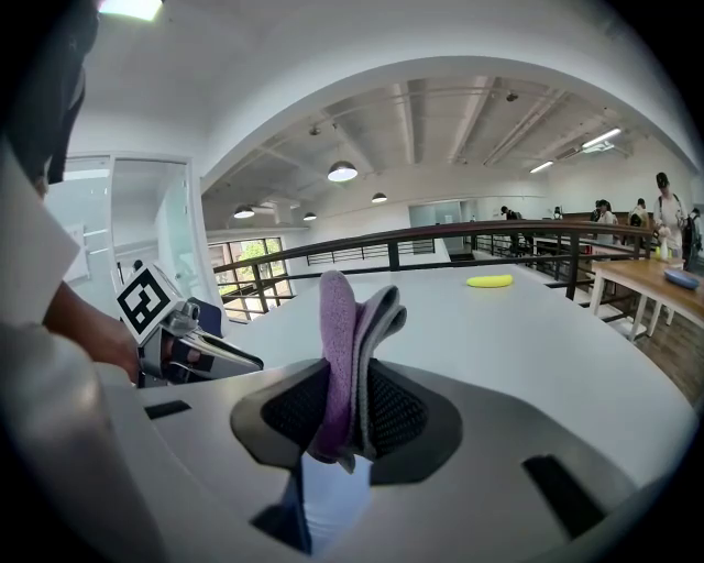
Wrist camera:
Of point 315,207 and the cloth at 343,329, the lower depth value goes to the cloth at 343,329.
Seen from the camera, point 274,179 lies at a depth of 4.7 m.
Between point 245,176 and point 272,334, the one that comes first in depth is point 272,334.
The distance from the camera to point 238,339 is 0.4 m.
